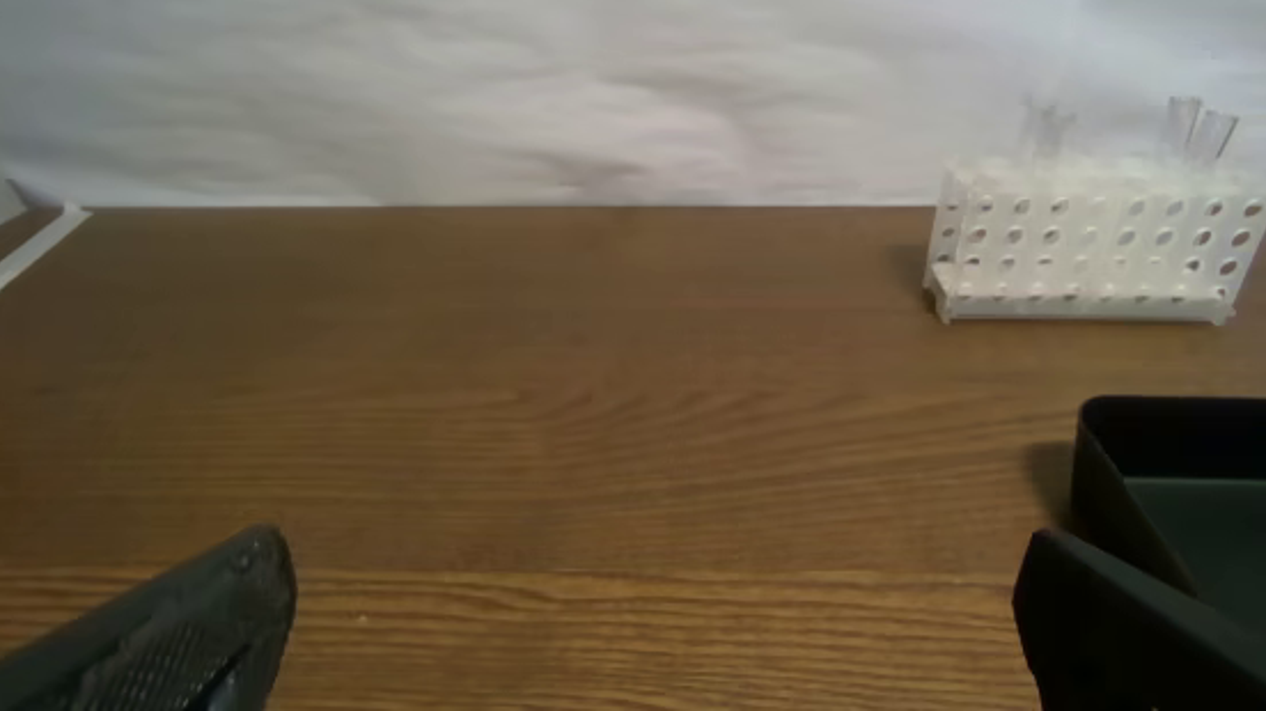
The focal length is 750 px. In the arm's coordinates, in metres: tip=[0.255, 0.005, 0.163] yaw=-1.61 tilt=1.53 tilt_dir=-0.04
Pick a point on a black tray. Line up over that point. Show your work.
Black tray: pixel (1232, 489)
Where the gripper would land: below the picture
Gap right in the picture ~ 0.253 m
Gap up in the picture ~ 0.203 m
Picture right, in the arm's axes = (cos(yaw), sin(yaw)) = (cos(-1.61), sin(-1.61)) = (-0.039, -0.999)
Picture up, in the arm's axes = (-sin(yaw), cos(yaw)) = (0.999, -0.039)
Move = gap right * picture right + gap up * picture up = 0.253 * (-0.039, -0.999) + 0.203 * (0.999, -0.039) = (0.193, -0.261) m
New position = tip + move = (0.255, 0.005) + (0.193, -0.261) = (0.448, -0.256) m
Length of the move = sqrt(0.193**2 + (-0.261)**2) = 0.325 m
Lined up to begin with (within 0.02 m)? 0.325 >= 0.02, so no
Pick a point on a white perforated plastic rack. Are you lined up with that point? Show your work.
White perforated plastic rack: pixel (1081, 239)
Where the gripper would land: below the picture
Gap right in the picture ~ 0.233 m
Gap up in the picture ~ 0.350 m
Picture right, in the arm's axes = (cos(yaw), sin(yaw)) = (cos(-1.61), sin(-1.61)) = (-0.039, -0.999)
Picture up, in the arm's axes = (-sin(yaw), cos(yaw)) = (0.999, -0.039)
Move = gap right * picture right + gap up * picture up = 0.233 * (-0.039, -0.999) + 0.350 * (0.999, -0.039) = (0.341, -0.246) m
New position = tip + move = (0.255, 0.005) + (0.341, -0.246) = (0.596, -0.241) m
Length of the move = sqrt(0.341**2 + (-0.246)**2) = 0.420 m
Lined up (within 0.02 m)? 0.420 >= 0.02, so no
